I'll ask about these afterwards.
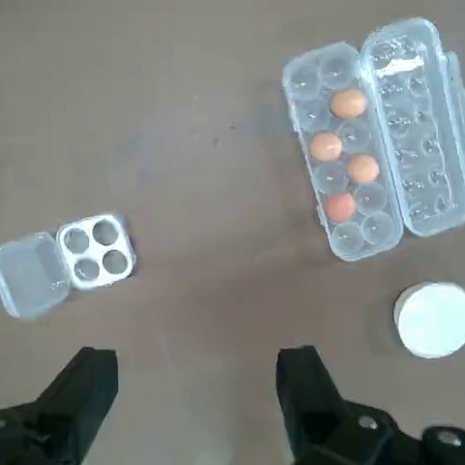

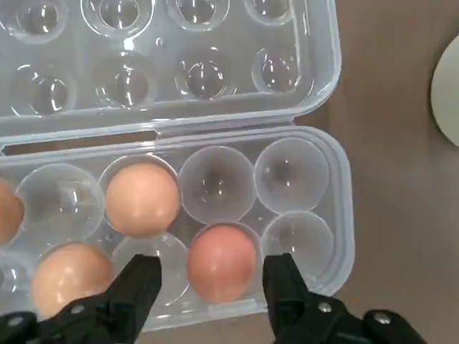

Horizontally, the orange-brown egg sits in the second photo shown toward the left.
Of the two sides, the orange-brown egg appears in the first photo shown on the right.
